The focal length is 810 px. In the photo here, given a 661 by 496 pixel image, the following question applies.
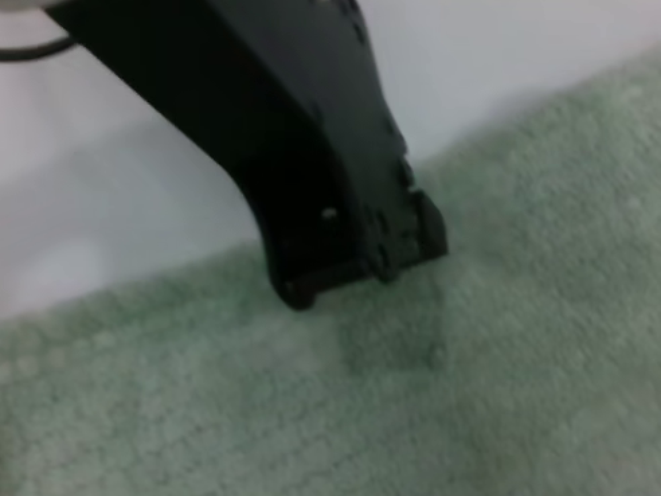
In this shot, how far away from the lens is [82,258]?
0.267m

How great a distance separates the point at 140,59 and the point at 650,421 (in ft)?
0.555

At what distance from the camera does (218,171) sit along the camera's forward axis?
0.290 metres

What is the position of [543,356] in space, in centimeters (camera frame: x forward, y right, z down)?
(24.1, 6.3, 3.2)

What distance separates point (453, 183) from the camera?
0.277 m

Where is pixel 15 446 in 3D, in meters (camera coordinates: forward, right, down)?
(0.218, -0.083, 0.053)

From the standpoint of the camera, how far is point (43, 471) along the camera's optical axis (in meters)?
0.217

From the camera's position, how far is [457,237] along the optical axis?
266 millimetres

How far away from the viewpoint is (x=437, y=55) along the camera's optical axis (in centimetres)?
32.1

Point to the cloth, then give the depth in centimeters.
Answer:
(379, 480), 21.8 centimeters

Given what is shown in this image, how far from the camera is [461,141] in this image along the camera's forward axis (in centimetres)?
29.4

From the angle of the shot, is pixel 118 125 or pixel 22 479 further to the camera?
pixel 118 125

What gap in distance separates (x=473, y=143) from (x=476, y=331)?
0.249ft

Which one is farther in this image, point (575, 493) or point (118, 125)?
point (118, 125)

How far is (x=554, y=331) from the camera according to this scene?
0.246 metres

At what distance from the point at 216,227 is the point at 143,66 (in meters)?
0.120

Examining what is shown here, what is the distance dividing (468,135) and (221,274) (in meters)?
0.107
